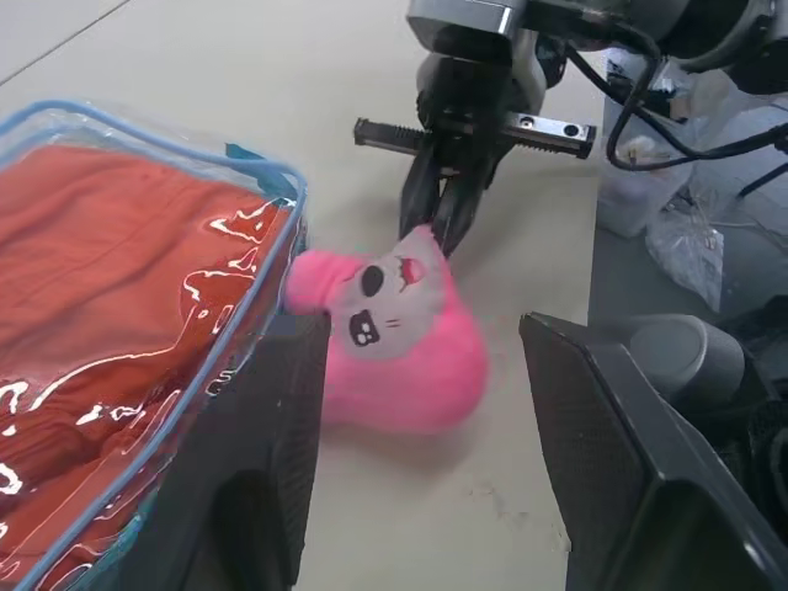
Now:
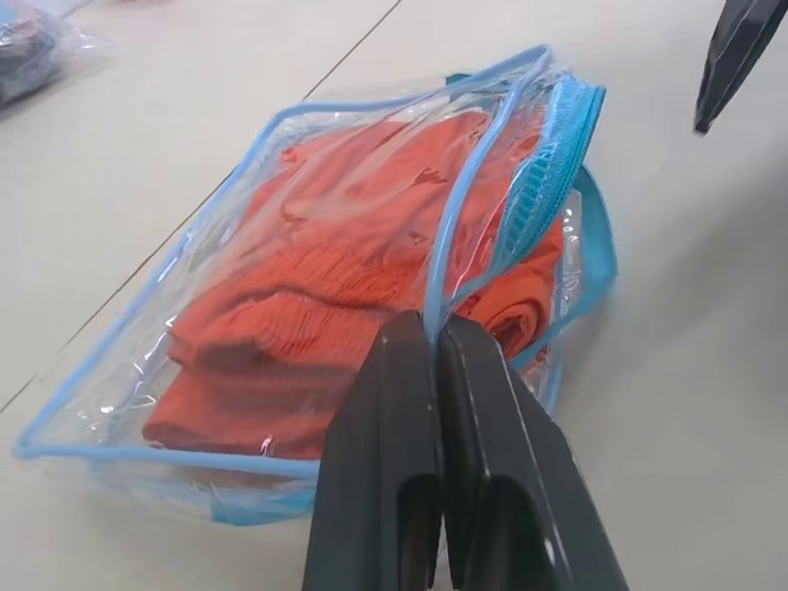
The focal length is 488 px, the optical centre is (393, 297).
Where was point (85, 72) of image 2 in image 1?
out of view
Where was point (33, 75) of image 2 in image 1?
out of view
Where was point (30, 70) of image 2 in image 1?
out of view
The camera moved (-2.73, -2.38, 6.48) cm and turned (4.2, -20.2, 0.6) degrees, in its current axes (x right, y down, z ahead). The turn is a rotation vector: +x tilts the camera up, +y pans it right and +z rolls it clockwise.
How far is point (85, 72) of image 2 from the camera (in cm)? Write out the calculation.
In image 1: out of view, so can't triangulate
Estimated depth ~ 48.3 cm
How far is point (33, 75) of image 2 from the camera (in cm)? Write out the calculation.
In image 1: out of view, so can't triangulate
Estimated depth ~ 44.0 cm
